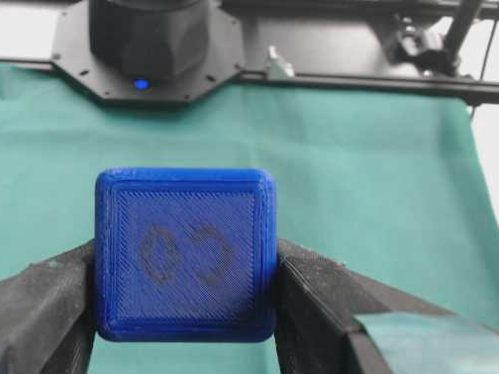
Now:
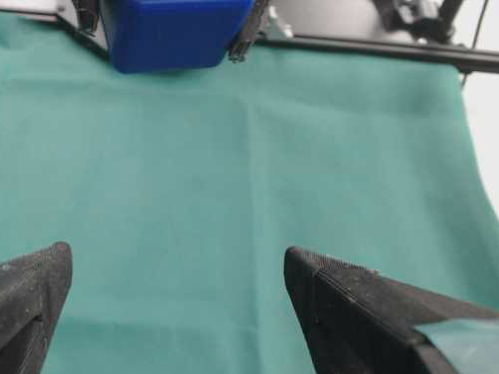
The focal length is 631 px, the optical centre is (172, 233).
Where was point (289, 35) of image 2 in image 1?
[290, 74]
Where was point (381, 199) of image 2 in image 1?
[392, 244]
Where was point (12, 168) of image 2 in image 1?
[8, 226]
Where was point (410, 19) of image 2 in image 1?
[414, 51]
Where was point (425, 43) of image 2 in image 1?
[431, 75]
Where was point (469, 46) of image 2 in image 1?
[477, 77]
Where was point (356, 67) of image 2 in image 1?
[360, 104]
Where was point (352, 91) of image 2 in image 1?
[357, 130]
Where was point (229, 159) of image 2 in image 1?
hidden
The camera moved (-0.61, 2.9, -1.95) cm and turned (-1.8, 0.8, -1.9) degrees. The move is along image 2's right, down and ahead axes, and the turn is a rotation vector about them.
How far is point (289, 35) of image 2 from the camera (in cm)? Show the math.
Match in image 1: (290, 74)
Lens distortion: small
With the camera's turn undone = (290, 74) rotated by (1.8, -0.8, 1.9) degrees = (287, 57)
Disparity in y = 57 − 35 = 22 px
Pixels from centre = 57 − 233 = -176 px
Depth = (focal length × move down − pixels from centre × move ahead) / disparity = (631 × 2.9 − (-176) × (-1.95)) / 22 = (1829.9 − 343.2) / 22 = 1486.7 / 22 = 67.6 cm
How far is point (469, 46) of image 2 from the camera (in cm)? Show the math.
Match in image 1: (477, 77)
Lens distortion: small
With the camera's turn undone = (477, 77) rotated by (1.8, -0.8, 1.9) degrees = (474, 67)
Disparity in y = 67 − 46 = 21 px
Pixels from centre = 67 − 233 = -166 px
Depth = (focal length × move down − pixels from centre × move ahead) / disparity = (631 × 2.9 − (-166) × (-1.95)) / 21 = (1829.9 − 323.7) / 21 = 1506.2 / 21 = 71.7 cm
